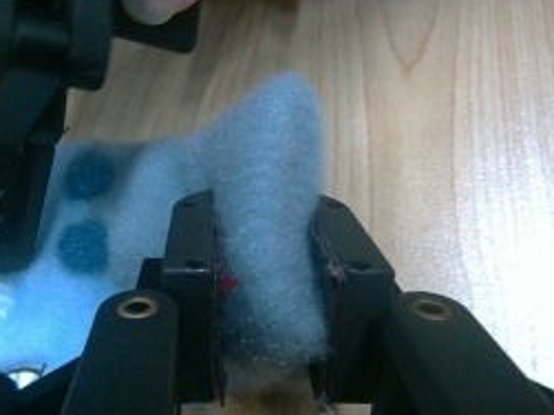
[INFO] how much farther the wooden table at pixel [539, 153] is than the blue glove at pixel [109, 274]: 3.0 cm
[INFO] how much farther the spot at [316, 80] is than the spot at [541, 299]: 3.8 cm
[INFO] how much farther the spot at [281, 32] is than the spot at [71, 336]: 6.7 cm
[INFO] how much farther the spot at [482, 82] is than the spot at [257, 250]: 5.6 cm
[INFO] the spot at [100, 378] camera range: 5.3 cm
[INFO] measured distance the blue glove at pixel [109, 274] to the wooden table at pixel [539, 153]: 10.6 cm
